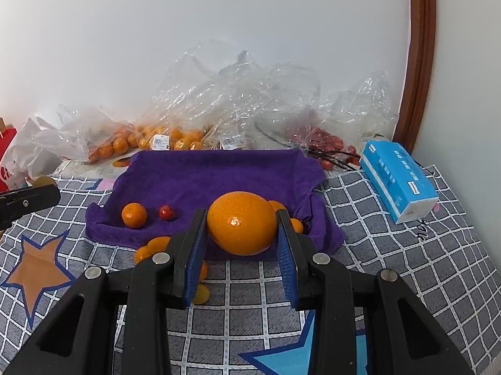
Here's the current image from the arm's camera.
[request] For a narrow frame that holds only half the photo, left or right, which half should go in so the small red fruit @ column 165, row 212 is included?
[reply] Left.
[request] To centre the blue tissue pack in the next shot, should the wrist yaw right or left?
[reply] Right.
[request] Counting objects from the left edge of the photo, would the small red fruit @ column 165, row 212 be counted before the large orange @ column 241, row 220?
[reply] Yes.
[request] Sorting objects by depth in ascending order, with depth measured from the camera, which comes first, the blue tissue pack or the large orange @ column 241, row 220?
[reply] The large orange.
[request] If the large orange @ column 241, row 220's image x-coordinate (increasing rightward) were mistakenly reported using the blue tissue pack's, would the value be too large or too small?
[reply] Too large.
